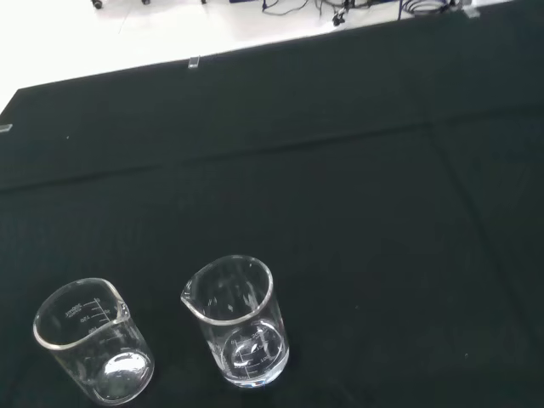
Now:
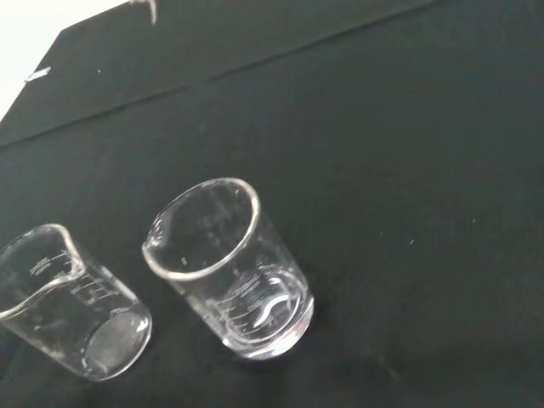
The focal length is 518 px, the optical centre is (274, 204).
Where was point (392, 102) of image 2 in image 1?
[335, 201]
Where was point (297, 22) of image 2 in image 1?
[255, 125]
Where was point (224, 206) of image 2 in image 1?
[238, 273]
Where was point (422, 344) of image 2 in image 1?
[368, 376]
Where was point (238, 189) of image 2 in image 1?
[254, 262]
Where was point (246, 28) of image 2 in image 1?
[210, 122]
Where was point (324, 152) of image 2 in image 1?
[286, 234]
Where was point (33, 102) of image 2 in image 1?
out of view
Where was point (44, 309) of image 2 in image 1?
[96, 344]
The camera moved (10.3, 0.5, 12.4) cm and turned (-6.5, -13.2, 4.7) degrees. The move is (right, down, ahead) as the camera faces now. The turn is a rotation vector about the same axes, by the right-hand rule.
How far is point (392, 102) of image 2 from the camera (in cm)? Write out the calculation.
Same point in image 1: (335, 201)
Lens distortion: small
Corrected for the turn = (335, 201) rotated by (6.5, 13.2, -4.7) degrees = (460, 129)
Shift in x = 460 - 392 = 68 px
Pixels from centre = 460 - 274 = 186 px
Depth = (focal length × move right - pixels from centre × move ahead) / shift = (518 × 10.3 - 186 × 12.4) / 68 = (5335.4 - 2306.4) / 68 = 3029 / 68 = 44.5 cm
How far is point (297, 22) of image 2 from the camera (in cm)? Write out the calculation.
Same point in image 1: (255, 125)
Lens distortion: small
Corrected for the turn = (255, 125) rotated by (6.5, 13.2, -4.7) degrees = (367, 58)
Shift in x = 367 - 297 = 70 px
Pixels from centre = 367 - 274 = 93 px
Depth = (focal length × move right - pixels from centre × move ahead) / shift = (518 × 10.3 - 93 × 12.4) / 70 = (5335.4 - 1153.2) / 70 = 4182.2 / 70 = 59.7 cm
